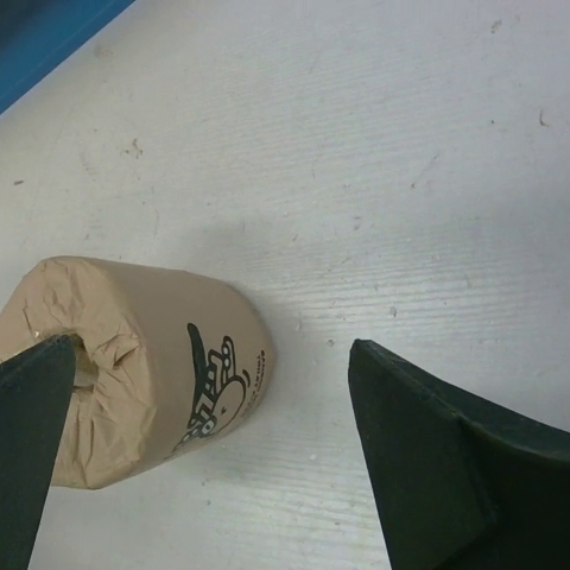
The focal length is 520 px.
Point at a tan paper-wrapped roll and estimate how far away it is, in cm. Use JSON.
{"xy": [166, 327], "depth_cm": 22.1}
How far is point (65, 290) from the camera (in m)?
0.227
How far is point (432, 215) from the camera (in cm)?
26.7
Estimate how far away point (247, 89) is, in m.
0.335
